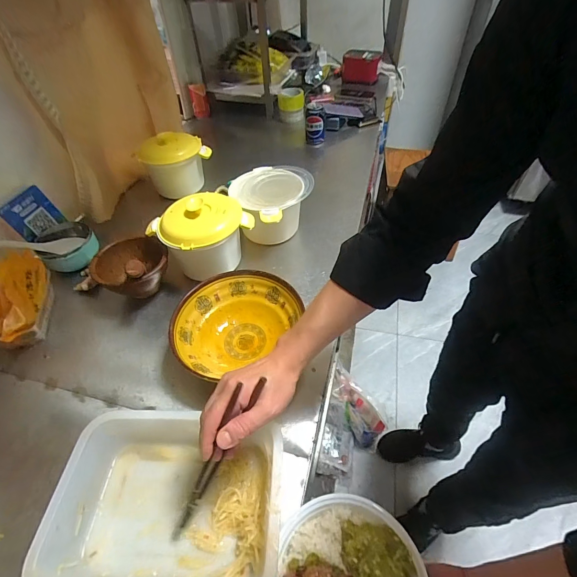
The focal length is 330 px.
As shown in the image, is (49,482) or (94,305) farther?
(94,305)

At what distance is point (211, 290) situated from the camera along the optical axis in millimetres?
628

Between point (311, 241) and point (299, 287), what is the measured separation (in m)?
0.155

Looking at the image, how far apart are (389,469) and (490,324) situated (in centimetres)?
83.9

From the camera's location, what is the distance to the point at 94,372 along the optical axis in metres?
0.612

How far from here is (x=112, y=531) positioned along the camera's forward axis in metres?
0.440

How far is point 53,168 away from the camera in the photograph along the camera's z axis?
872 millimetres

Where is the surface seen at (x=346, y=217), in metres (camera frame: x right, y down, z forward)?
(0.155, -0.189, 0.885)

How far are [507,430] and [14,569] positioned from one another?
0.786 metres

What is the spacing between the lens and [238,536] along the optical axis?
41.9 centimetres

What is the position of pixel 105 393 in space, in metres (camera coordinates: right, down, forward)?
(-0.325, 0.186, 0.588)

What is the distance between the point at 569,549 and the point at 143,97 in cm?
141.9

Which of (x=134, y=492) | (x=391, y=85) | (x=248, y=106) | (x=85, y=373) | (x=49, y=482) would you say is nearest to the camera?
(x=134, y=492)

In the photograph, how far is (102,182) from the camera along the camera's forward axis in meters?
1.030

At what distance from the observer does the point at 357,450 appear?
1.173 m

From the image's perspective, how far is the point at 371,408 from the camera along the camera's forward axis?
3.844 ft

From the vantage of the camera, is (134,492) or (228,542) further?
(134,492)

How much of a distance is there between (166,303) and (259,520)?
453 millimetres

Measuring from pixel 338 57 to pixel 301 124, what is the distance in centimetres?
78.8

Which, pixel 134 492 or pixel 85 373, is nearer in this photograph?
pixel 134 492

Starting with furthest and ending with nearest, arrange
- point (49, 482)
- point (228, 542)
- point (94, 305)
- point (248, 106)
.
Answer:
1. point (248, 106)
2. point (94, 305)
3. point (49, 482)
4. point (228, 542)

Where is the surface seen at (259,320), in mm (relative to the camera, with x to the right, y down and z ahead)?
(-56, 61, 637)

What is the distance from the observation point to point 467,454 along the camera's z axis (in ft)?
3.787
